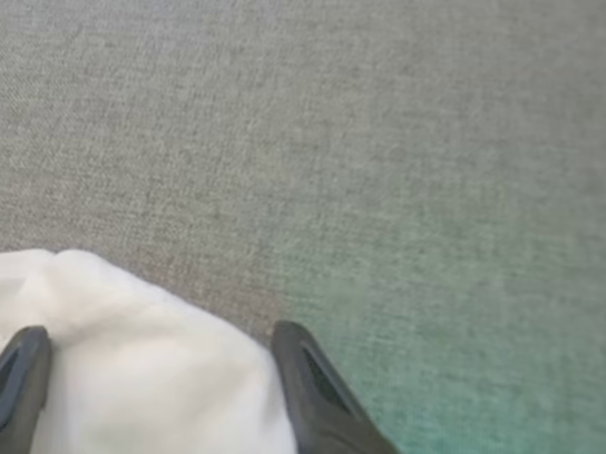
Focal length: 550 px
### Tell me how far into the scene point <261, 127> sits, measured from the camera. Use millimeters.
Close to 130 mm.

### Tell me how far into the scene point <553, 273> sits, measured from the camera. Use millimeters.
Close to 114 mm.

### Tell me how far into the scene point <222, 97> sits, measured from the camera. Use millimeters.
Close to 134 mm.

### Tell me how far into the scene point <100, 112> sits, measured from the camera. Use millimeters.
Close to 129 mm.

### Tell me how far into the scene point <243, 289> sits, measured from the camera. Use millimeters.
Close to 105 mm.

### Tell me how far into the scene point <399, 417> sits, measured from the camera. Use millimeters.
Close to 95 mm.

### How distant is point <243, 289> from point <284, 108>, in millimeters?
About 49 mm.

